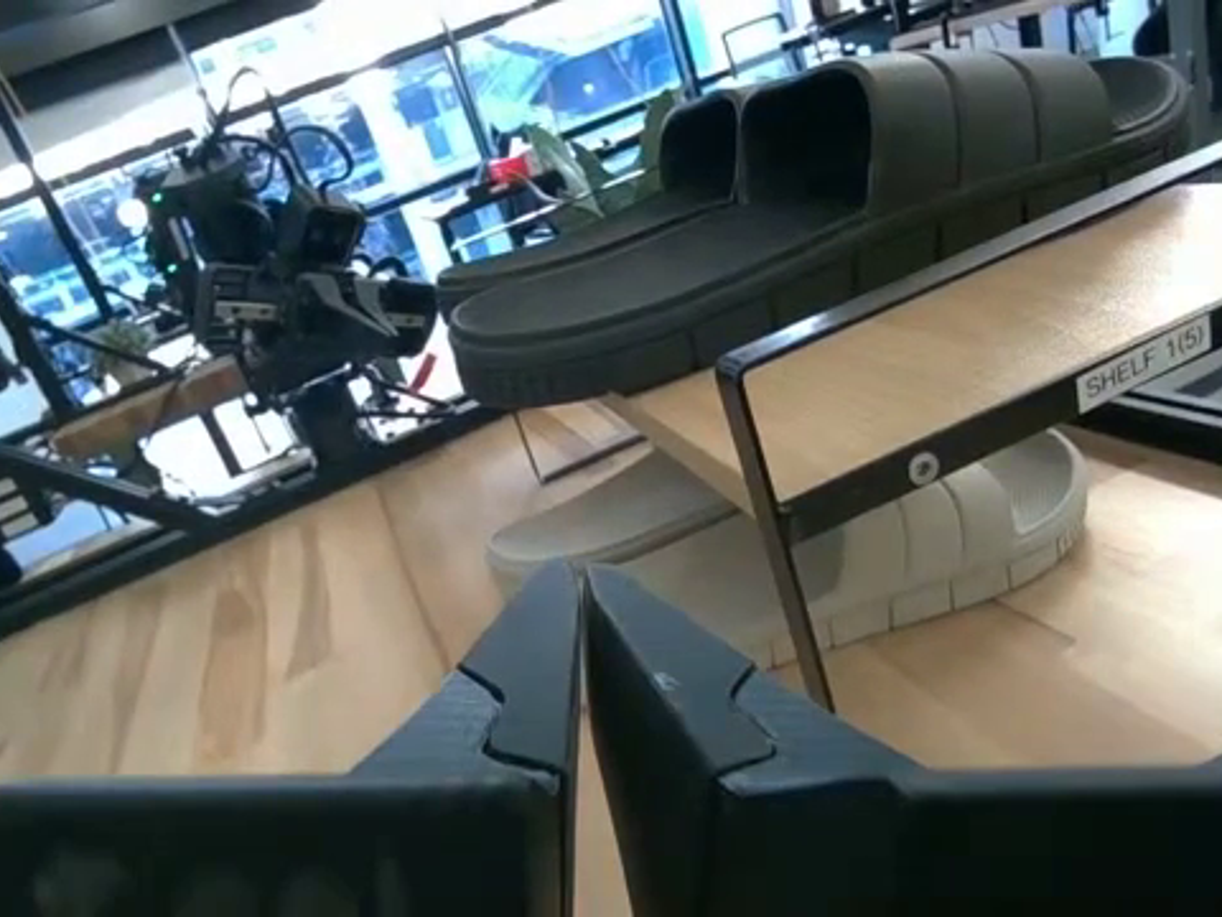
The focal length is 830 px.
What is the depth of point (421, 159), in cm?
370.9
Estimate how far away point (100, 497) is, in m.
0.701
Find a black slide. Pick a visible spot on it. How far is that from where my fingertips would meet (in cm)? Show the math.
Where the fingertips would meet: pixel (598, 599), depth: about 10.9 cm
Black slide: pixel (915, 151), depth: about 25.2 cm
Ahead = object depth - fingertip depth = 25.2 - 10.9 = 14.3 cm
Right of the fingertips: about 11.1 cm
Down from the fingertips: about -11.2 cm
Total distance = sqrt(ahead^2 + right^2 + down^2) = sqrt(14.3^2 + 11.1^2 + (-11.2)^2) = 21.3 cm
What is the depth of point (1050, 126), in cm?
25.6
